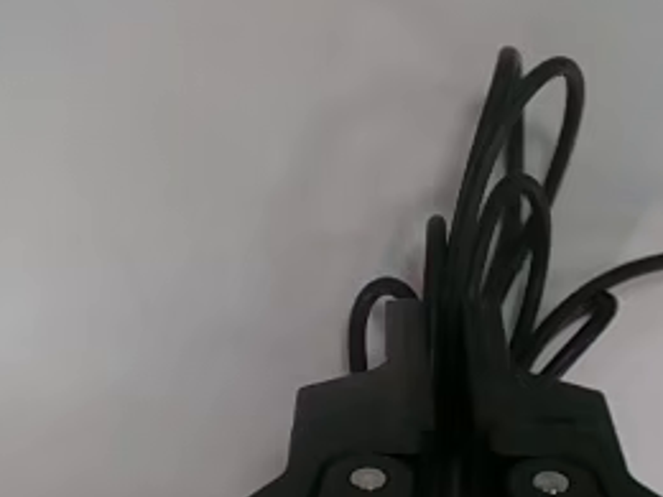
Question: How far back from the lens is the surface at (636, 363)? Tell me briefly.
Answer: Estimated at 0.189 m.

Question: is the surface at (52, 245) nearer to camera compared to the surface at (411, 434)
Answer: Nope

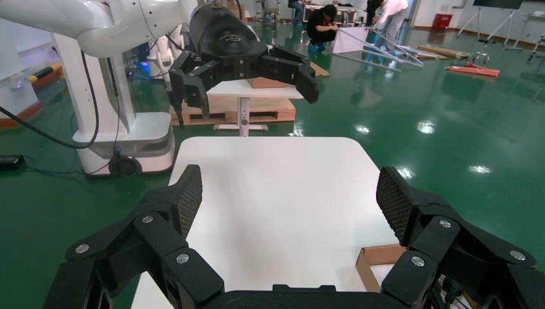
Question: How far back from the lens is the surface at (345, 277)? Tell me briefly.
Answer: Estimated at 0.485 m.

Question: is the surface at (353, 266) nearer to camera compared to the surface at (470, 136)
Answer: Yep

